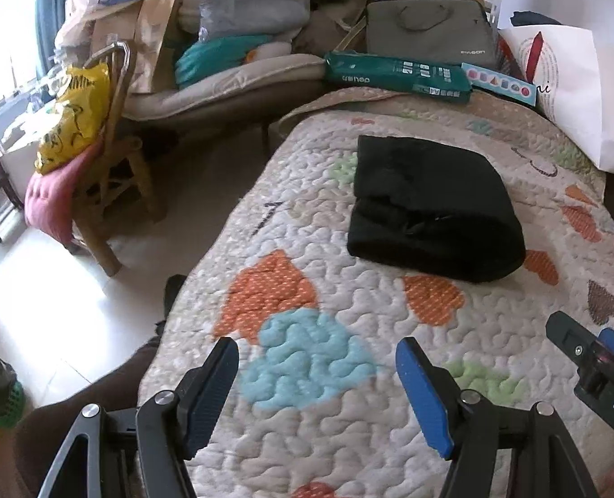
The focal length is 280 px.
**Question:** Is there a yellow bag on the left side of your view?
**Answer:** Yes, there is a yellow bag on the chair at the left.

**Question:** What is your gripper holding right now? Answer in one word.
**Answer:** Nothing

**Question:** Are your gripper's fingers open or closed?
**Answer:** They are open.

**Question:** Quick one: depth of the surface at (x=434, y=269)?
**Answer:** 23.6 centimeters

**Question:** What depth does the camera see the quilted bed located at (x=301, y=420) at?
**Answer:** 15.6 centimeters

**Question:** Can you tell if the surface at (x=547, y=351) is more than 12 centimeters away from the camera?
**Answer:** Yes

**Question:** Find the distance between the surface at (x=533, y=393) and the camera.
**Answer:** 14.8 centimeters

